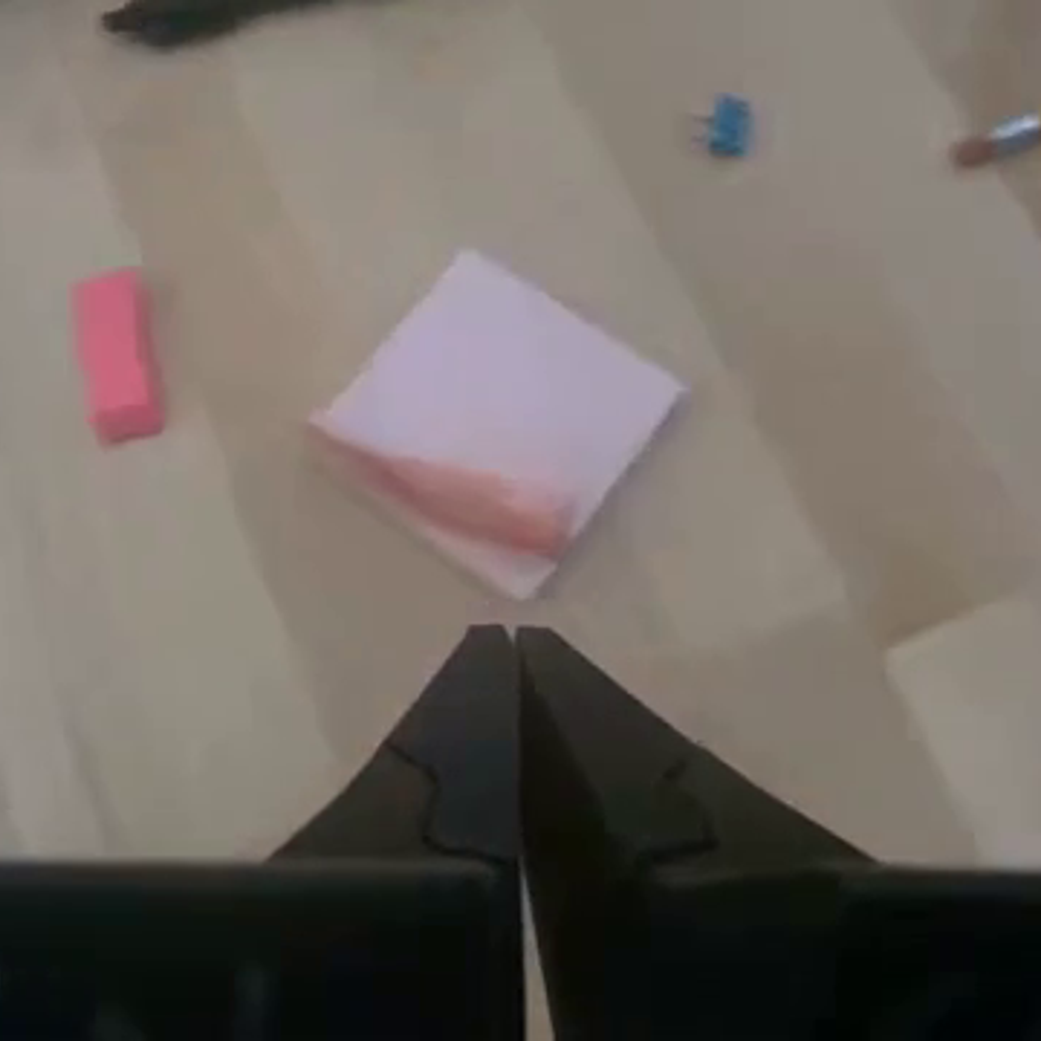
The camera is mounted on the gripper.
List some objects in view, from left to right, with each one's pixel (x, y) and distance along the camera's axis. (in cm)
1. pink eraser: [111, 307]; 28.1 cm
2. white sticky note pad: [487, 371]; 26.0 cm
3. small blue plastic object: [730, 117]; 27.2 cm

